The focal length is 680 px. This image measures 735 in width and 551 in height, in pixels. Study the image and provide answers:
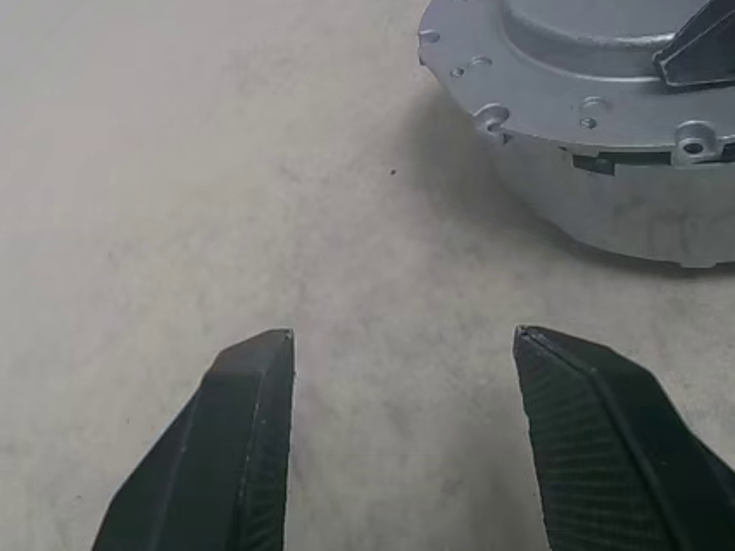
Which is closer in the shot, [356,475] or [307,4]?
[356,475]

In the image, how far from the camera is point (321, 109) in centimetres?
20.2

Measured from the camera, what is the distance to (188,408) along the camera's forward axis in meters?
0.074

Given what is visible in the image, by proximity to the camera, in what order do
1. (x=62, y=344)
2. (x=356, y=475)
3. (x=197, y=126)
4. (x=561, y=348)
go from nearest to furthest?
(x=561, y=348) < (x=356, y=475) < (x=62, y=344) < (x=197, y=126)

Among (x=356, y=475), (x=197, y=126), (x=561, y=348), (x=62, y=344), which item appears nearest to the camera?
(x=561, y=348)

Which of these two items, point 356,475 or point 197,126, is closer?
point 356,475

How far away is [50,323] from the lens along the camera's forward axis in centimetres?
17.1

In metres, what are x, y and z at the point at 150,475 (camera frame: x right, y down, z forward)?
(-0.022, 0.020, 0.066)

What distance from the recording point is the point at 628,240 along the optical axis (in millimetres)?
131

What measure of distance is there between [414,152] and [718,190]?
8.3cm

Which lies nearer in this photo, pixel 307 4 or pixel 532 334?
pixel 532 334

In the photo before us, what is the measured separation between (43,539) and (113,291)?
6.4cm

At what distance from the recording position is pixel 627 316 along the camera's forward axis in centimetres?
13.5

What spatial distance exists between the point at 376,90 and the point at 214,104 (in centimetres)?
5.4

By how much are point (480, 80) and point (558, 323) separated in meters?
0.051

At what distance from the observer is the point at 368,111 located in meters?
0.196

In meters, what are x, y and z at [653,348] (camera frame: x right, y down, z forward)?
(0.053, 0.014, 0.130)

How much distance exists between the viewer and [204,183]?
0.192 meters

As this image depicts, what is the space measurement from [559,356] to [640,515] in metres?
0.032

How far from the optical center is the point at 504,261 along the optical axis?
151mm

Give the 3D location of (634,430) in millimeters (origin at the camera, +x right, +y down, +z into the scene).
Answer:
(26, 16, 69)

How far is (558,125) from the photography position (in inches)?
4.71
